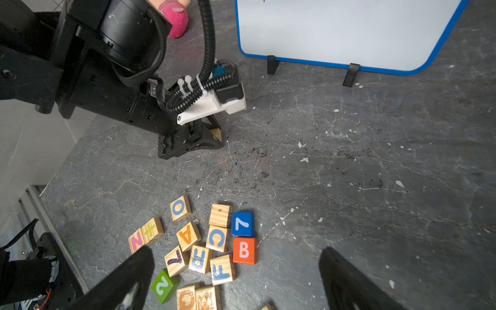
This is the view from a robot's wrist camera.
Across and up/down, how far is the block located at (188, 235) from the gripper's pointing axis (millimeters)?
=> 80 left, then 136 down
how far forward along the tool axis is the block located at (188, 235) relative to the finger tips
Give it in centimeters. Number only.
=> 12.5
